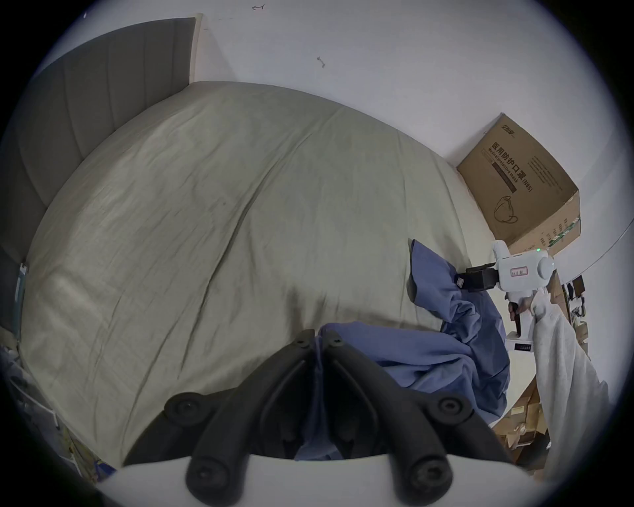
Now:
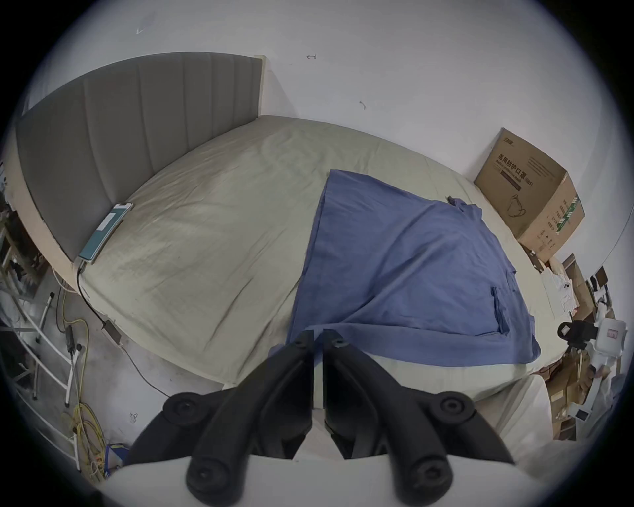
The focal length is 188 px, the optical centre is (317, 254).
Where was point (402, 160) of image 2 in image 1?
[361, 138]
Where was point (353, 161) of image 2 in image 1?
[268, 147]
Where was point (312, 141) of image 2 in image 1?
[225, 115]
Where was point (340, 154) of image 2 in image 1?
[254, 135]
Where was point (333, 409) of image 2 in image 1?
on the gripper
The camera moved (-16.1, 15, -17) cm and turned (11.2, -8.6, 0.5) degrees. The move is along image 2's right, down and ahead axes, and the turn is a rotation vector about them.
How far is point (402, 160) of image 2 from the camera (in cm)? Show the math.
In image 1: (361, 138)
Lens distortion: too large to triangulate
Depth ≈ 70.3 cm
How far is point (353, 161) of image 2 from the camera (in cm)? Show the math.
In image 1: (268, 147)
Lens distortion: too large to triangulate
Depth ≈ 55.0 cm
